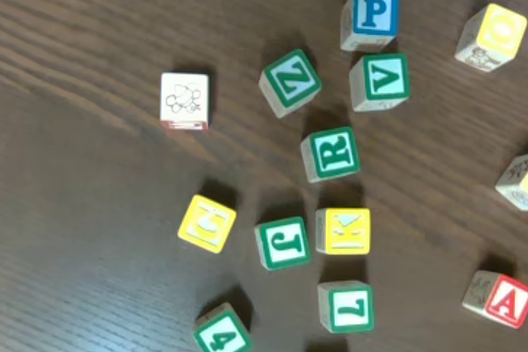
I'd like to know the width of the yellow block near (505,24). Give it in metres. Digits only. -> 0.029
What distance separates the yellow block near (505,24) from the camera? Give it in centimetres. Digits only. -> 31.5
